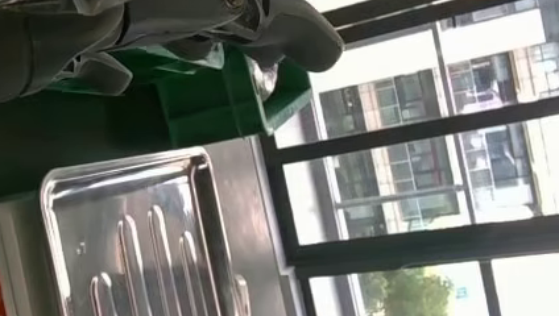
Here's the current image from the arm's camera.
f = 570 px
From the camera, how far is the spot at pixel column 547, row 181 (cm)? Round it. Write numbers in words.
two hundred thirty-one centimetres
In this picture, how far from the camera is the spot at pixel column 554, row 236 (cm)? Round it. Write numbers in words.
two hundred thirty-two centimetres
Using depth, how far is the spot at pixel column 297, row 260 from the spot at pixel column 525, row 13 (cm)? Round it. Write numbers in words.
one hundred thirty-six centimetres
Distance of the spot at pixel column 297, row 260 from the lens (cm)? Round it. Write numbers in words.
two hundred sixty-seven centimetres
